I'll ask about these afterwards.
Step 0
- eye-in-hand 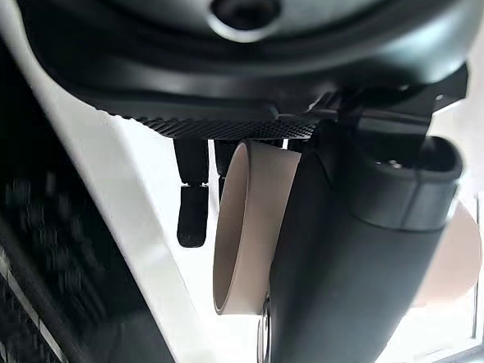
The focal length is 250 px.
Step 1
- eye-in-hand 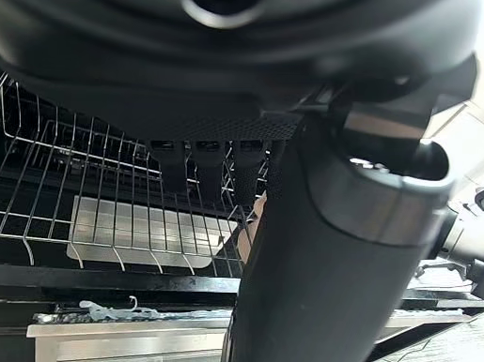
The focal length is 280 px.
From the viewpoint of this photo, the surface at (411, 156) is 6.6 cm away.
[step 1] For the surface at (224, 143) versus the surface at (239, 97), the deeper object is the surface at (224, 143).
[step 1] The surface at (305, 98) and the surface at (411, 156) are 2.7 cm apart.
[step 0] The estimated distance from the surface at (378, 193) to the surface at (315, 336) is 4.9 cm.
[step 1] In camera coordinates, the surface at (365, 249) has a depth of 6.4 cm.
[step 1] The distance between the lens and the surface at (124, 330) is 20.1 cm.
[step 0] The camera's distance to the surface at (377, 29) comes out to 4.4 cm.
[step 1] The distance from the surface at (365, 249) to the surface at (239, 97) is 4.5 cm.
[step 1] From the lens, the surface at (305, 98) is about 6.6 cm away.
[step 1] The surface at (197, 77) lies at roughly 6.0 cm from the camera.
